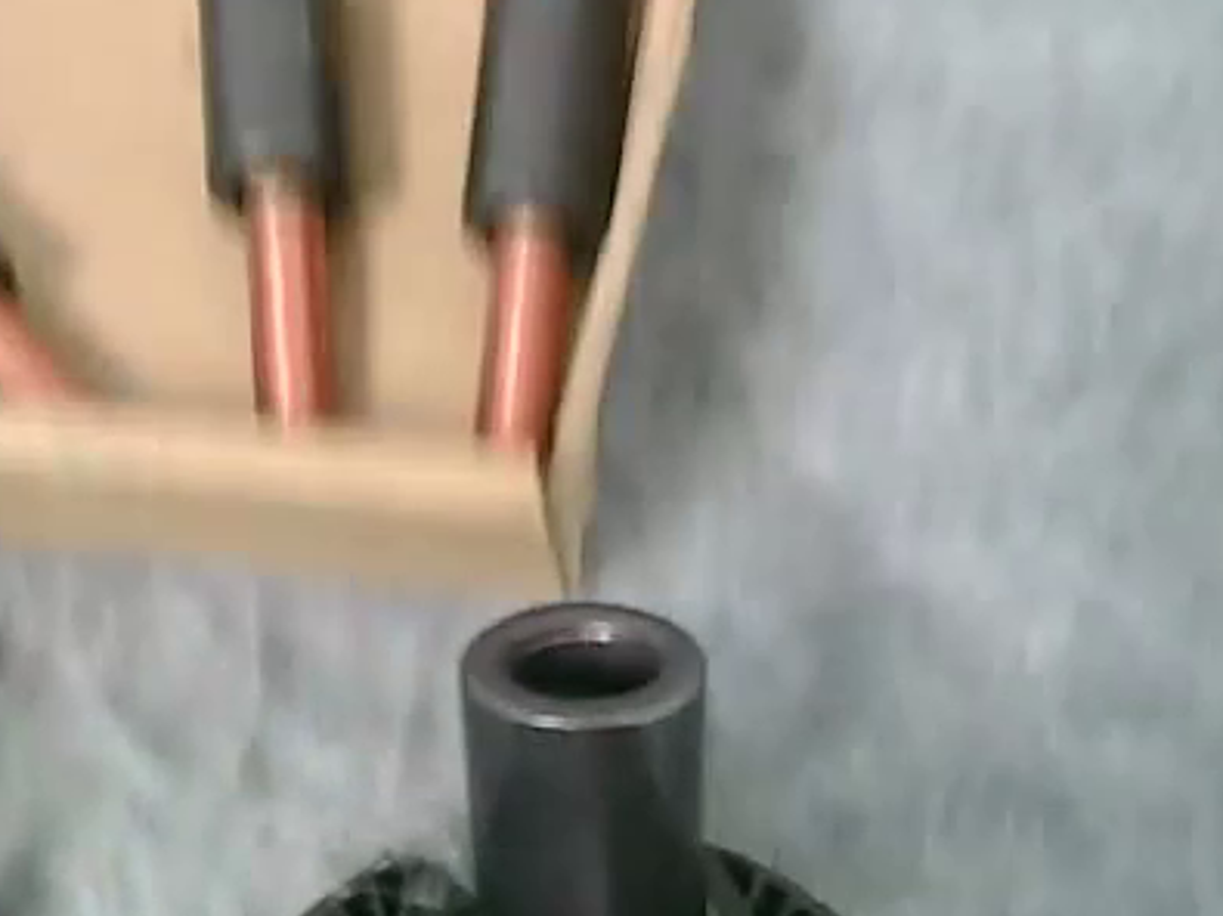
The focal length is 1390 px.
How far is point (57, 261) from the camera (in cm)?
18.6
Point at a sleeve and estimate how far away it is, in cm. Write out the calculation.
Position in the image: (580, 840)
Opposite edges: (471, 844), (700, 841)
Apparent size = √((700 - 471)² + (844 - 841)²) = 229 px
Real size ≈ 1.8 cm
Distance = focal length × real size / apparent size = 1390 × 1.8 / 229 = 10.9 cm
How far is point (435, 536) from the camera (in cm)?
14.8
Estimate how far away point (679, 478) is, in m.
0.178
